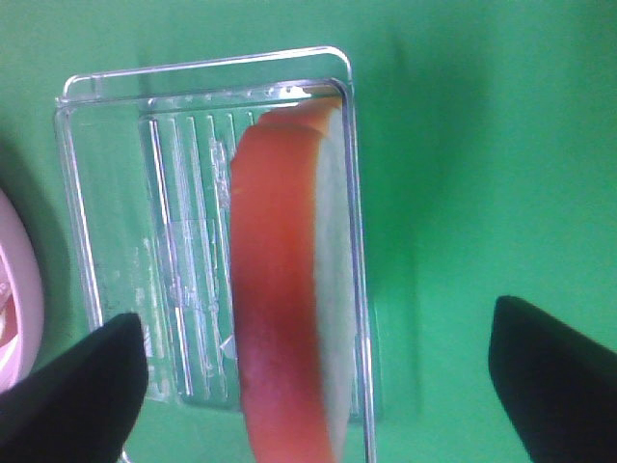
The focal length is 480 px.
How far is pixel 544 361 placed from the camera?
96 millimetres

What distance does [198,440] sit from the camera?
11.73 inches

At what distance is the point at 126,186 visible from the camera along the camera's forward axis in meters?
0.27

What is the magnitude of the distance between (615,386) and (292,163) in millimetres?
72

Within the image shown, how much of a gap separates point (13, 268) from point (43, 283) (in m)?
0.03

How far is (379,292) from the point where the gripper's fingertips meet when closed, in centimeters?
12.9

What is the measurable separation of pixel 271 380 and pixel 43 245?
0.25 metres

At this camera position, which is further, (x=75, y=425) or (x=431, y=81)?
(x=431, y=81)

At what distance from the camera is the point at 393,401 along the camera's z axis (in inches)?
10.04

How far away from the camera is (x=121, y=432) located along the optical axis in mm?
107

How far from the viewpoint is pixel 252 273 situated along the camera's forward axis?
0.10 metres

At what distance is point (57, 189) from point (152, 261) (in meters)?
0.07

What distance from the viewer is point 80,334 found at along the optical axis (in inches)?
11.99

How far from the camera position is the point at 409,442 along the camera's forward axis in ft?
0.84

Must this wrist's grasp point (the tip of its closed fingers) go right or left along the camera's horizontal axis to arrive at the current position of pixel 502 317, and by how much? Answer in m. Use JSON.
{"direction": "right", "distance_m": 0.045}

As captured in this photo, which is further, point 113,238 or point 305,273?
point 113,238

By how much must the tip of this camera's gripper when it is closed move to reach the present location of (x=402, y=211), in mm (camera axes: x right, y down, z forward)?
(45, -33, 112)

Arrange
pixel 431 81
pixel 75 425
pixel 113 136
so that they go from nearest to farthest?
pixel 75 425 < pixel 431 81 < pixel 113 136

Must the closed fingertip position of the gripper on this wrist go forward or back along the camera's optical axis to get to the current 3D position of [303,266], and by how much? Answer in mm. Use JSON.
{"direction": "back", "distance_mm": 18}

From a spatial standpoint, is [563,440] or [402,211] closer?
[563,440]

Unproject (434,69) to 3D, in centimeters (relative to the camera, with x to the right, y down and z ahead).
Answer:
(5.6, -6.4, 21.5)

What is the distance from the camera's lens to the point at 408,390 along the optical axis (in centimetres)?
25.1

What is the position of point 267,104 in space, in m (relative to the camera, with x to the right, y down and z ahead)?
(-0.020, -0.055, 0.239)

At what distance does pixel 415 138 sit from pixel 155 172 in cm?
13.8

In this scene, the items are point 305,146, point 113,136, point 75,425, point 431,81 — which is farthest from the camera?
point 113,136

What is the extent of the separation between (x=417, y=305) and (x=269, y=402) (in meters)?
0.15

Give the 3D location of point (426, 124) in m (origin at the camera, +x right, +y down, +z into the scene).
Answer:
(0.054, -0.041, 0.220)
